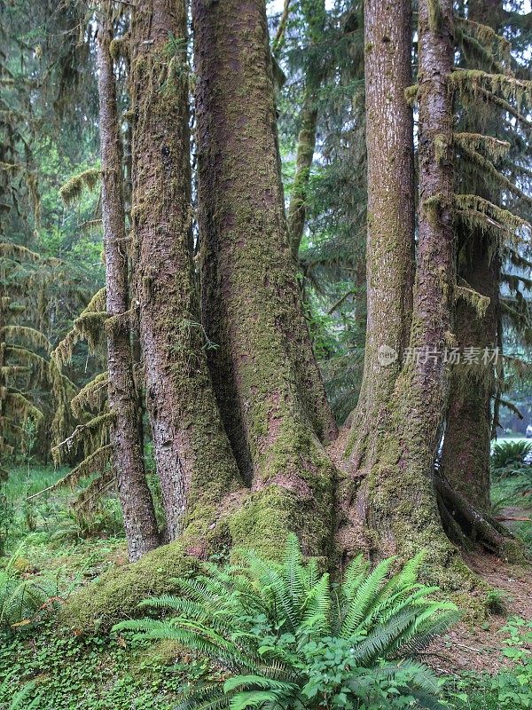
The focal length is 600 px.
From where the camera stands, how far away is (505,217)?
222 inches

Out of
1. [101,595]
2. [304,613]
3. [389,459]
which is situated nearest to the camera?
[304,613]

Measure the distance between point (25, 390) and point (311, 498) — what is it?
9975mm

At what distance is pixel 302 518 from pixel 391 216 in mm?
3028

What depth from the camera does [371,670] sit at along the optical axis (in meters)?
3.04

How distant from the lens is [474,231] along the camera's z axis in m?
7.51

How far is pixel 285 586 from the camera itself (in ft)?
11.6

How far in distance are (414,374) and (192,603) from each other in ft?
9.57

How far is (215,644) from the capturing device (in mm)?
3264

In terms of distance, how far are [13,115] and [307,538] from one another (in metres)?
10.8

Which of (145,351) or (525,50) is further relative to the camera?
(525,50)

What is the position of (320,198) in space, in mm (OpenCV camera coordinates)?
(884, -2536, 9688)

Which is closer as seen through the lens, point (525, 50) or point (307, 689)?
point (307, 689)

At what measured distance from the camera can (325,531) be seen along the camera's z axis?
491 cm

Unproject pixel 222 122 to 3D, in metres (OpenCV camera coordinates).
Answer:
(-0.46, -2.42, 6.21)

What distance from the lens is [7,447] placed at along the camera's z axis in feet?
35.1

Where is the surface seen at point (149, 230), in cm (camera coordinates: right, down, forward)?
(-109, -116, 557)

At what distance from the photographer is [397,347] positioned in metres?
5.73

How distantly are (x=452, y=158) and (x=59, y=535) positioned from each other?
20.9ft

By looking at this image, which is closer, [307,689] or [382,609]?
[307,689]

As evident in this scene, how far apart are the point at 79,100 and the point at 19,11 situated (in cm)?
283

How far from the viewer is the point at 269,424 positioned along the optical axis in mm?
5309

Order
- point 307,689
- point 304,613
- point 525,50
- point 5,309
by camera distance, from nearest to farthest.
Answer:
point 307,689 < point 304,613 < point 525,50 < point 5,309
